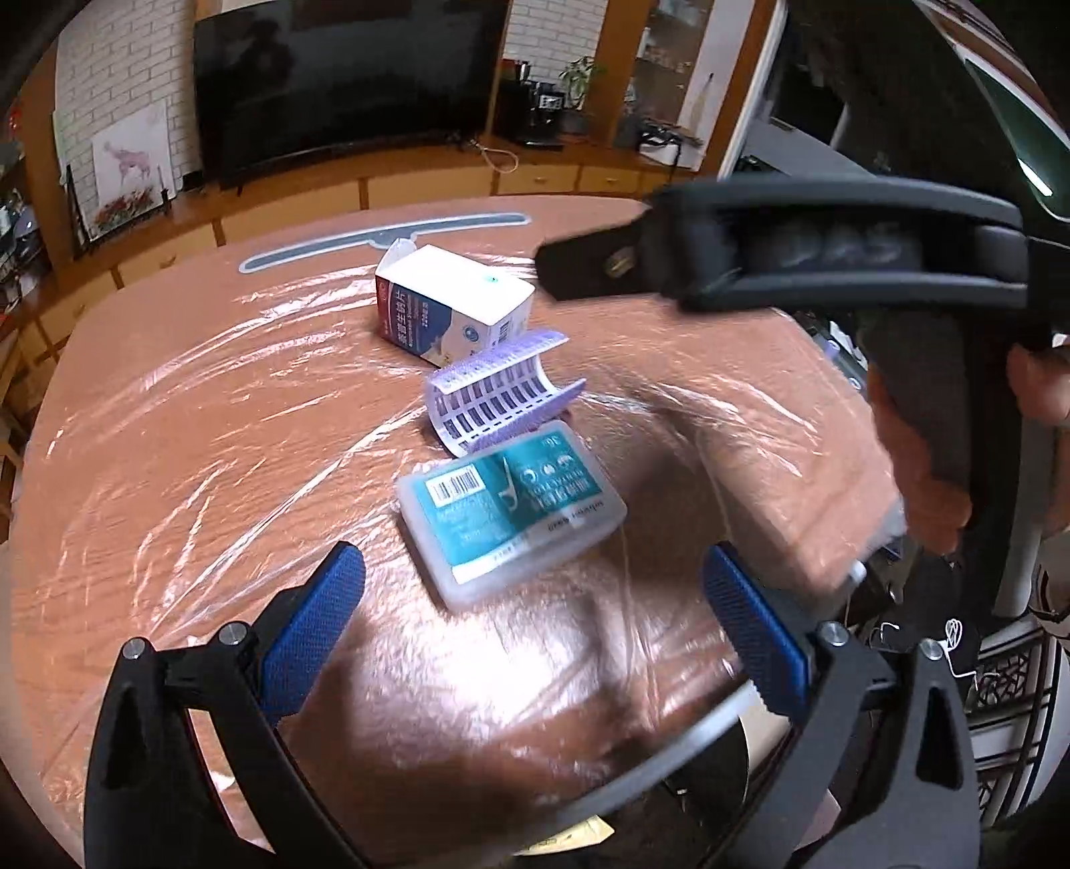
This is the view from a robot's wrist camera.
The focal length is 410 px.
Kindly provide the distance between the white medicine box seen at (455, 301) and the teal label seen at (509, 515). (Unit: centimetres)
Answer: 11.4cm.
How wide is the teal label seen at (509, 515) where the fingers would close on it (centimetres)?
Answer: 4.2cm.
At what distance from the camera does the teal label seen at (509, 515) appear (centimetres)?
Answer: 15.5cm.
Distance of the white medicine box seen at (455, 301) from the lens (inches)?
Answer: 7.9in.
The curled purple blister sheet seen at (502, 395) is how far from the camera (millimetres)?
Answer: 207mm.
